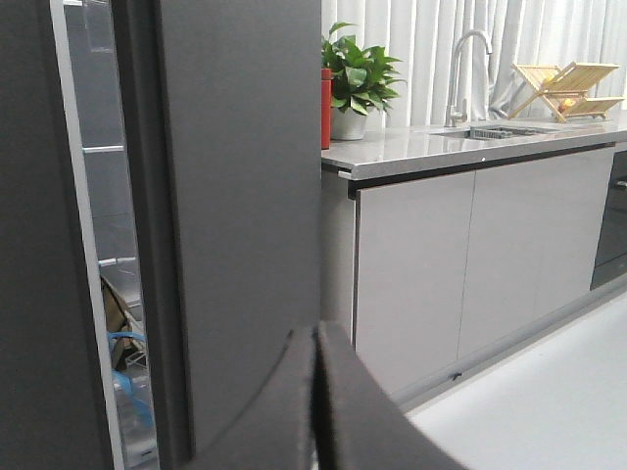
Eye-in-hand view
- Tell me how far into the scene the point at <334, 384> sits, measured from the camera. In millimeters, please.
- The camera is 85 millimeters from the point at <334, 384>.
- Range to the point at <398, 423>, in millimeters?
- Somewhere near 74 millimeters.
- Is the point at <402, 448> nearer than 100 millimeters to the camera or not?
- yes
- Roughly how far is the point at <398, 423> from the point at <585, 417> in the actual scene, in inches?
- About 75.1 inches.
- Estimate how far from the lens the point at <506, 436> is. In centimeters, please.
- It's about 148.0 centimeters away.
